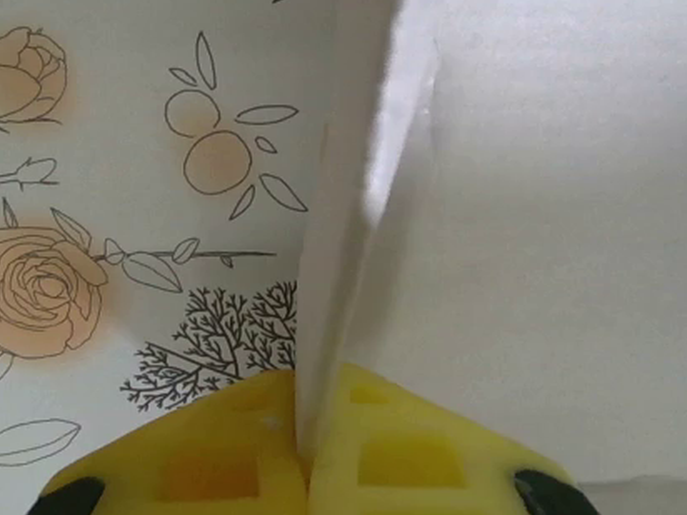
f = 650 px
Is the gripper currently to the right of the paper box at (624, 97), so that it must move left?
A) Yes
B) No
B
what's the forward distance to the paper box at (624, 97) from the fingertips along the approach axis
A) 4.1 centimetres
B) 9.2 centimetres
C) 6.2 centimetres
A
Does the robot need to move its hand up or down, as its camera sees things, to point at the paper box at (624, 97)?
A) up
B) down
A
